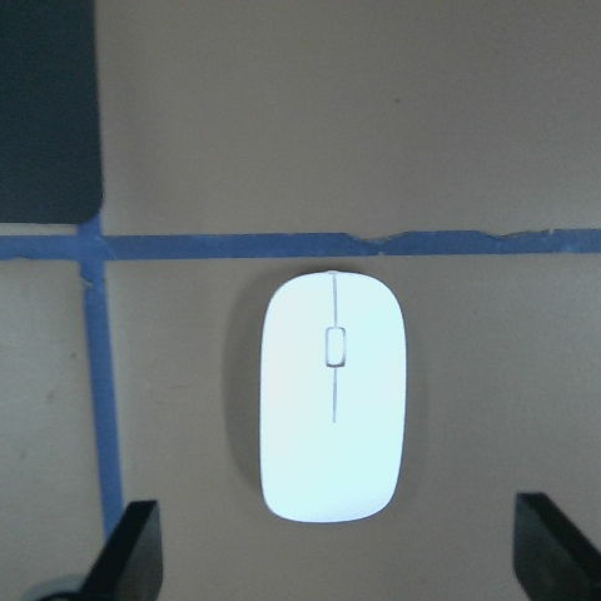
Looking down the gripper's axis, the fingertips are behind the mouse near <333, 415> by 7 cm.
